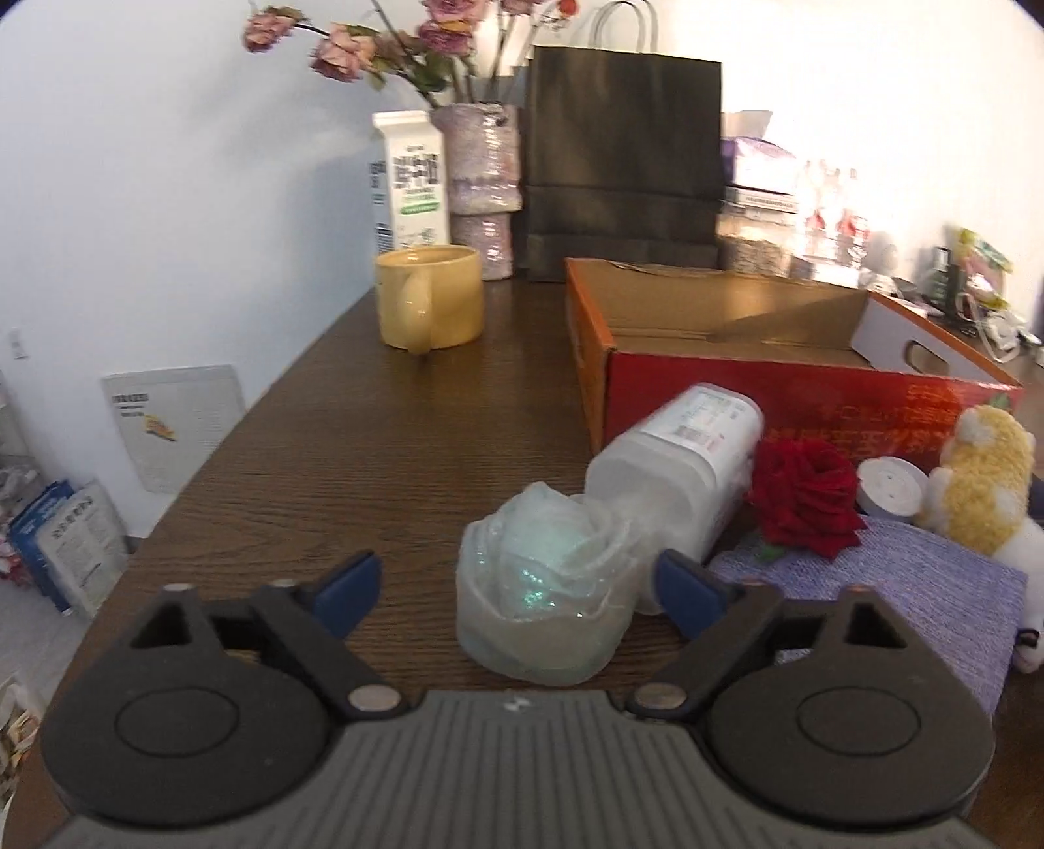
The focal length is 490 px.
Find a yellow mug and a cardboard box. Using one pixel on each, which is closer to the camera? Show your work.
Yellow mug: at (429, 290), depth ≈ 35.2 cm
Cardboard box: at (849, 369), depth ≈ 20.5 cm
Depths: 20.5 < 35.2
Answer: cardboard box
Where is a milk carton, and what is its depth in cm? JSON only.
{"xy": [408, 163], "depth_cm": 48.7}
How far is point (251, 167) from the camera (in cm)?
61.9
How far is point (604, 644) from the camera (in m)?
0.137
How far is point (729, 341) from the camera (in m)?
0.424
